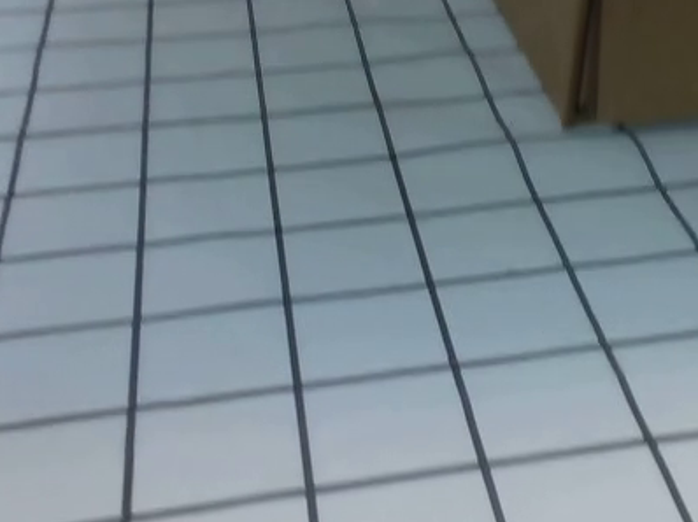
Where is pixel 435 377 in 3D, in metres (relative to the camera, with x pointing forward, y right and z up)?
(0.313, 0.026, -0.034)

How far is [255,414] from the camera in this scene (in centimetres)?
30.5

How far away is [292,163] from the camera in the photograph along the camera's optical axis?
0.40m

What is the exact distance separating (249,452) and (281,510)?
0.02 m

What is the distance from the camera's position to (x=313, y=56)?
46.2 centimetres

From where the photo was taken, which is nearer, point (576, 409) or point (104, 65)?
point (576, 409)

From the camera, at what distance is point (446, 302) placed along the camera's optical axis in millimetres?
337

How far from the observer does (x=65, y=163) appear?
404 millimetres

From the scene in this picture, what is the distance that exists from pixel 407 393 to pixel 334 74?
0.18 m

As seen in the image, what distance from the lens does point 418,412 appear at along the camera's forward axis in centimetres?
30.3

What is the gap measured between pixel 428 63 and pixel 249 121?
0.09 metres

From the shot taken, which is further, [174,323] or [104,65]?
[104,65]

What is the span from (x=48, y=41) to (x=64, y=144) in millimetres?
86

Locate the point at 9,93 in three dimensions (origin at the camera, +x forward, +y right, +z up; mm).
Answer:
(444, -138, 69)

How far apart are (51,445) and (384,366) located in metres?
0.10

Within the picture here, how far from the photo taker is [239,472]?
11.38 inches

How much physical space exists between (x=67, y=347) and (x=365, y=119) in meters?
0.15

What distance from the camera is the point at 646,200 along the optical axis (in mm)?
375

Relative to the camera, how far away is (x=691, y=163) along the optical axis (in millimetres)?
391

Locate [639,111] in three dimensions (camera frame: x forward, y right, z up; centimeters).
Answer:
(40.8, 11.3, 5.9)

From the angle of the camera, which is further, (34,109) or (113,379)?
(34,109)
